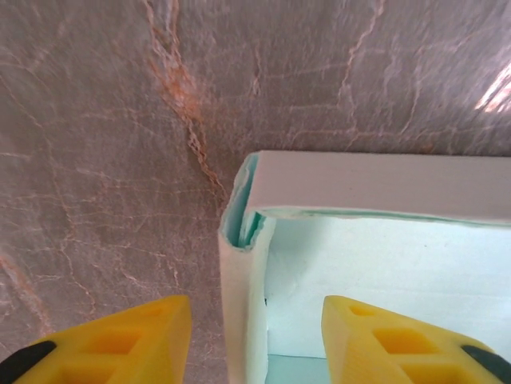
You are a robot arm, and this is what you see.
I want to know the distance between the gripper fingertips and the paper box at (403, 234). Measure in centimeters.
approx 5.4 cm
